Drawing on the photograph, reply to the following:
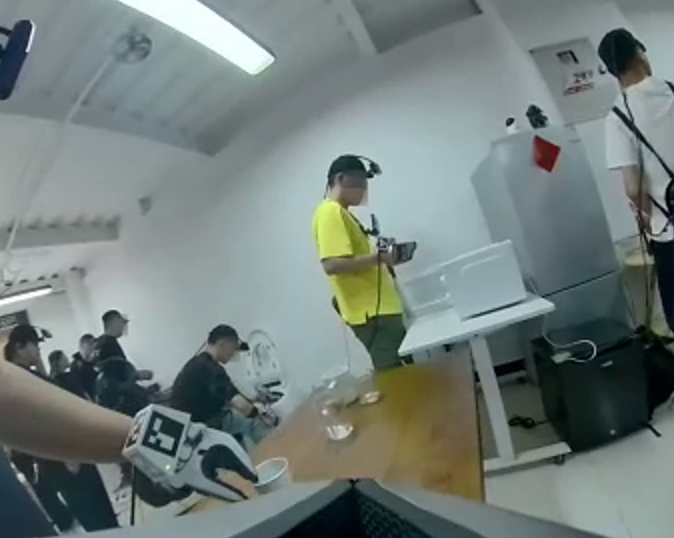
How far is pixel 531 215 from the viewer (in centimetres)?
138.1

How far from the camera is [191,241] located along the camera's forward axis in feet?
9.712

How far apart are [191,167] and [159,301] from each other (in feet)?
4.916

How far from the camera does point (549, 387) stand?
1.205 meters

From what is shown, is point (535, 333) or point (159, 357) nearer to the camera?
point (535, 333)

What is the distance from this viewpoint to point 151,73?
1800mm

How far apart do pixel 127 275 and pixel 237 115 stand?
7.684ft

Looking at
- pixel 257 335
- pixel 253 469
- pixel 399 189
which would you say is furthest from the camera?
pixel 257 335

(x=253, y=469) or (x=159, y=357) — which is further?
(x=159, y=357)

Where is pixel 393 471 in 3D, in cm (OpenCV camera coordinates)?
(9.3, 33.7, 43.3)

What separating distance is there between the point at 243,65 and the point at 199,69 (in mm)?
619

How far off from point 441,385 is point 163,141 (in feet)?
8.809

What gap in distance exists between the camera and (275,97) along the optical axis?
99.98 inches

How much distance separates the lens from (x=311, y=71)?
2.409 metres

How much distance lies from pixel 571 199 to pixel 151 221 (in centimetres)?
376.7

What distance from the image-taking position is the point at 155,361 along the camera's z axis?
330.3cm

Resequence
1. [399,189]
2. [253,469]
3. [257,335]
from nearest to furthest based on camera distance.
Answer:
[253,469] → [399,189] → [257,335]

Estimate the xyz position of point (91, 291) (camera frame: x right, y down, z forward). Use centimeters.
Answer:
(-362.2, 18.3, 384.3)

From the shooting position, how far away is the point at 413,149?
7.016ft

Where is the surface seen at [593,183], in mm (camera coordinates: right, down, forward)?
(1304, -503, 1291)

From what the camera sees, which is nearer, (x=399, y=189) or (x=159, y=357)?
(x=399, y=189)

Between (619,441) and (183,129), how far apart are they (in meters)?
3.694

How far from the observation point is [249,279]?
8.856 feet
